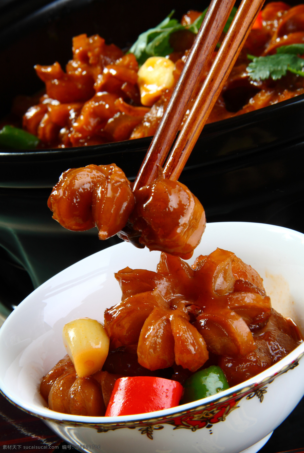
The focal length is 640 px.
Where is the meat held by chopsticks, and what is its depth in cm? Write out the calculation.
Location: (119, 205)
Edges: (52, 191), (203, 228)
Size in pixels = √((203 − 52)² + (228 − 191)²) = 155 px
Real size ≈ 5.3 cm
Depth = focal length × real size ÷ size in pixels = 640 × 5.3 ÷ 155 = 21.9 cm
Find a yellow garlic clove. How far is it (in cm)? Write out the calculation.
Location: (86, 345)
Edges: (80, 318), (92, 373)
Size in pixels = √((92 − 80)² + (373 − 318)²) = 56 px
Real size ≈ 2.2 cm
Depth = focal length × real size ÷ size in pixels = 640 × 2.2 ÷ 56 = 25.1 cm
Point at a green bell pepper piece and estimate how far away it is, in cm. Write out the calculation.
Location: (204, 384)
Edges: (183, 397), (224, 374)
Size in pixels = √((224 − 183)² + (397 − 374)²) = 47 px
Real size ≈ 1.7 cm
Depth = focal length × real size ÷ size in pixels = 640 × 1.7 ÷ 47 = 23.1 cm
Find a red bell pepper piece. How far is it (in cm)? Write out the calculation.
Location: (143, 396)
Edges: (109, 401), (182, 388)
Size in pixels = √((182 − 109)² + (401 − 388)²) = 74 px
Real size ≈ 2.6 cm
Depth = focal length × real size ÷ size in pixels = 640 × 2.6 ÷ 74 = 22.5 cm
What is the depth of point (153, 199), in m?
0.214
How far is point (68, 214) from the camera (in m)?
0.221
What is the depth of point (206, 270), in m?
0.246
